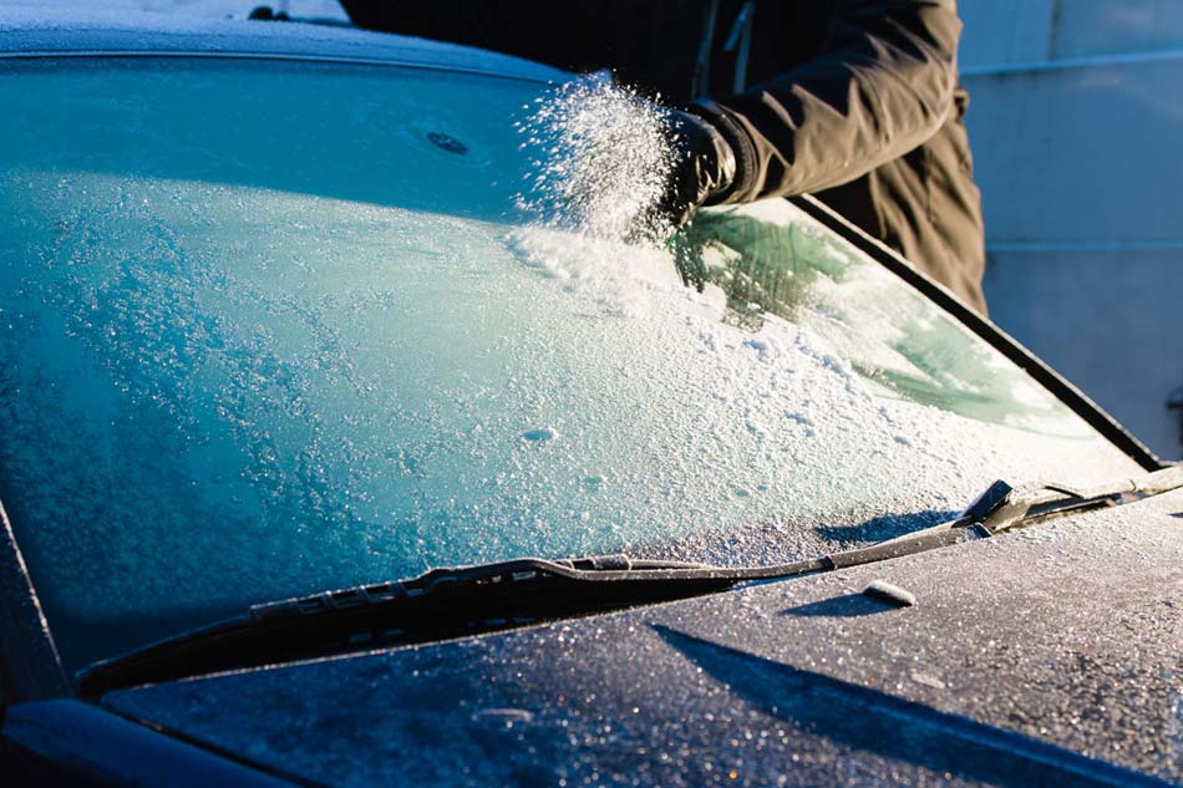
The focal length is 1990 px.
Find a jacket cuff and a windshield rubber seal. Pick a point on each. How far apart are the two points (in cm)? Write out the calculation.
Jacket cuff: at (737, 148), depth ≈ 239.2 cm
Windshield rubber seal: at (985, 333), depth ≈ 248.3 cm
Gap across the image ≈ 38.5 cm
Depth gap = 248.3 - 239.2 = 9.1 cm
Straight-line distance = √(gap across the image² + depth gap²) = √(38.5² + 9.1²) = 39.6 cm
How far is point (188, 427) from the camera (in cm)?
174.5
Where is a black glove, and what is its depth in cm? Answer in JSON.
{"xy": [695, 167], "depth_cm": 232.2}
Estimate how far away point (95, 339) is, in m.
1.781
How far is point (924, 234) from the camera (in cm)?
312.2
